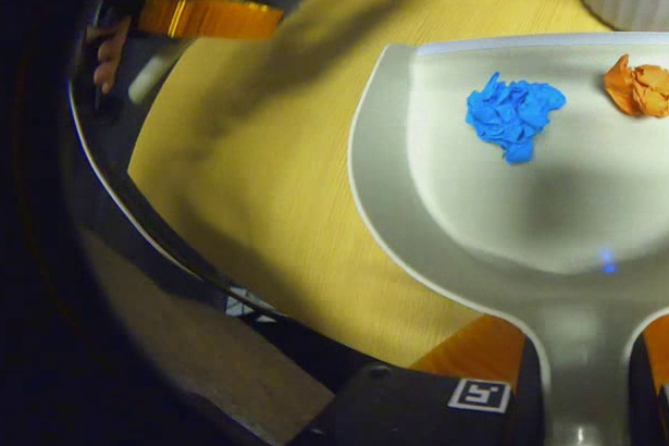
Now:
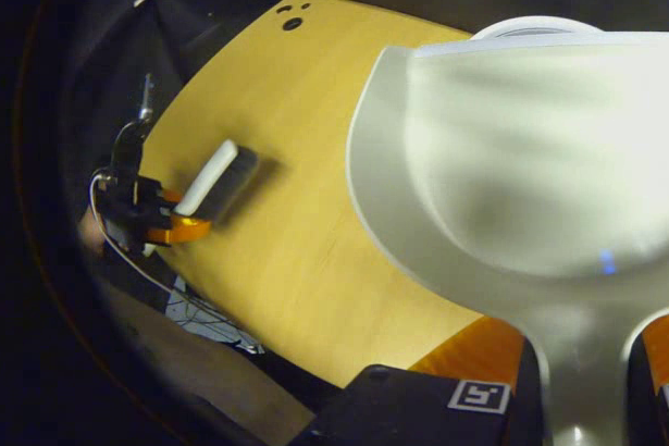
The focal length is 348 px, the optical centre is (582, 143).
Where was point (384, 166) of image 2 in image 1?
moved
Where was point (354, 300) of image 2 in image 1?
hidden
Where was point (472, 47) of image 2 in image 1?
moved
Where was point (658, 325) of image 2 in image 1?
on the gripper
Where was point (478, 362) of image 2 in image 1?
on the gripper
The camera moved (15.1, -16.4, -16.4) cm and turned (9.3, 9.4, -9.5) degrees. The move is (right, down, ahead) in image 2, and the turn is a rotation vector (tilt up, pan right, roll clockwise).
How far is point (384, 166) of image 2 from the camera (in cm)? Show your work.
Match in image 1: it moved, so can't triangulate
Depth by eye ≈ 14.8 cm
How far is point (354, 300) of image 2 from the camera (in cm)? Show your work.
Match in image 1: hidden, so can't triangulate
Depth by eye ≈ 35.9 cm
